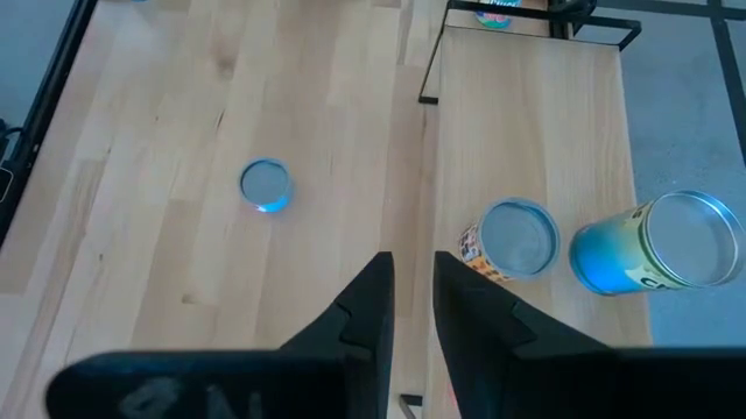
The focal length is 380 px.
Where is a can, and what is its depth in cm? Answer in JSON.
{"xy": [667, 246], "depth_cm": 25.1}
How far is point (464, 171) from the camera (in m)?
0.364
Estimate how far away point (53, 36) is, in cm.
55.6
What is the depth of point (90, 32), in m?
0.567
